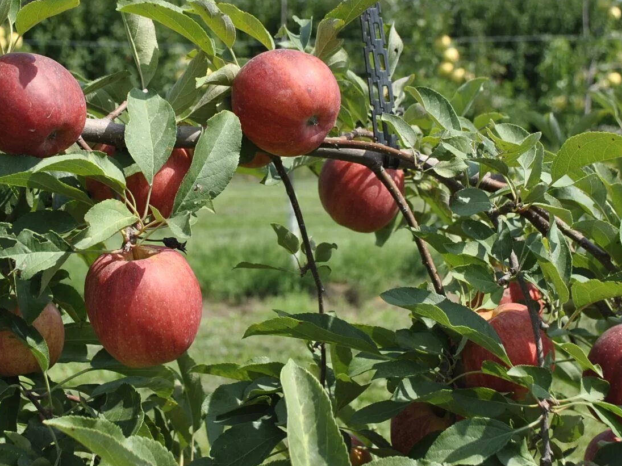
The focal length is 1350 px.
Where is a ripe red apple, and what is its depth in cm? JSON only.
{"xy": [143, 303], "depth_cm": 85.3}
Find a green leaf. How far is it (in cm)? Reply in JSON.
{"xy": [447, 316], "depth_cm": 84.5}
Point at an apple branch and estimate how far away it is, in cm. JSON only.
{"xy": [308, 254], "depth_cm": 100.0}
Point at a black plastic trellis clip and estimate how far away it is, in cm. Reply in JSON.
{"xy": [374, 34], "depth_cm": 100.6}
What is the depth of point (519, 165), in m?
0.935
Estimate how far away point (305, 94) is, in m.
0.899
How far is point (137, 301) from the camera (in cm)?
85.3
